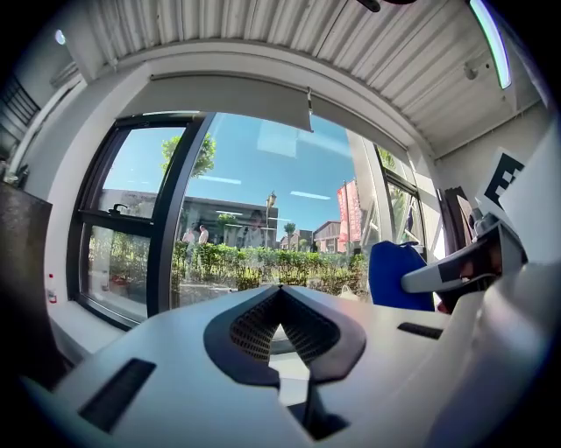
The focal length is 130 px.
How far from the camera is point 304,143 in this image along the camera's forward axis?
114.5 cm

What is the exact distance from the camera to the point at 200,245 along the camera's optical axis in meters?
0.731

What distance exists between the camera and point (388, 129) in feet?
4.027

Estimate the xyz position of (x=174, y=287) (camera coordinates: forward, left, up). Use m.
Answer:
(0.632, 0.632, -0.401)

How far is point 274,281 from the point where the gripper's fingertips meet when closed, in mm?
791

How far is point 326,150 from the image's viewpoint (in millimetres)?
1219

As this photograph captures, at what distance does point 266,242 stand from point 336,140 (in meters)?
1.394

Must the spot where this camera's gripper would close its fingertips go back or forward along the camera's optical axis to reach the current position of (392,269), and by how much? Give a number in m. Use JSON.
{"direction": "forward", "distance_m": 0.028}

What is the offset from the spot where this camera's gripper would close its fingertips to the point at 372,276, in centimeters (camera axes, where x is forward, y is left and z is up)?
(4.6, -12.2, -2.4)

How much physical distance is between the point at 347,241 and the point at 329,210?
32.1 centimetres

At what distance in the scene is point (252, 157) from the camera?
0.951m

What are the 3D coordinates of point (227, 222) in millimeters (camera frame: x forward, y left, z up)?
(805, 327, -6)

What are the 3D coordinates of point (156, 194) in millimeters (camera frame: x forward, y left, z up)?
(615, 732, 162)

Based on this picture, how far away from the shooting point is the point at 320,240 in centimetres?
98.3

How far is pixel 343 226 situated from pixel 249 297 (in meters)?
1.145

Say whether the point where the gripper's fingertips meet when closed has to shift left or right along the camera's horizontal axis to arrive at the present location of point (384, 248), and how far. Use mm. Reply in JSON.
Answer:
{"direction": "right", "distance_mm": 141}

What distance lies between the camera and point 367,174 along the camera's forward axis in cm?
124.7

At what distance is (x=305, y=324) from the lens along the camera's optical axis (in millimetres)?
73

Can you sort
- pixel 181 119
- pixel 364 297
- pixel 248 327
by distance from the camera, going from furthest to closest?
1. pixel 364 297
2. pixel 181 119
3. pixel 248 327

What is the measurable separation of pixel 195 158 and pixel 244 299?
1.012 m

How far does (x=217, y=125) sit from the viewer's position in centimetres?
92.7

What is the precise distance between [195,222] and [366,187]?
1606 mm

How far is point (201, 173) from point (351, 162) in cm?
147.6

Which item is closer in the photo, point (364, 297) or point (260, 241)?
point (260, 241)

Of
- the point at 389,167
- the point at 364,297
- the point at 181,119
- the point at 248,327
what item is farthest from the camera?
the point at 389,167

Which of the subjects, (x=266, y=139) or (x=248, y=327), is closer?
(x=248, y=327)

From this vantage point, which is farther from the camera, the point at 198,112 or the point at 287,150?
the point at 287,150
